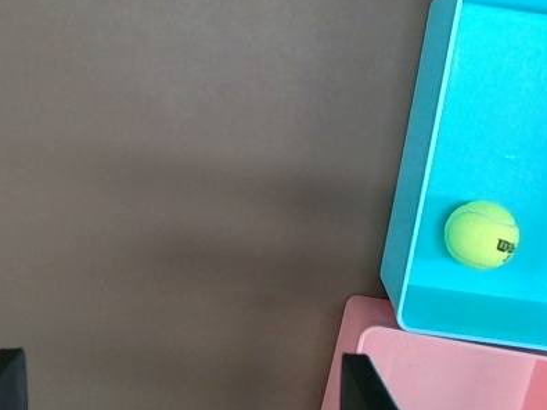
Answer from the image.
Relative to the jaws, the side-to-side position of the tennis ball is 25.9 cm right.
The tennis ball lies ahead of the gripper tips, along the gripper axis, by 34.1 cm.
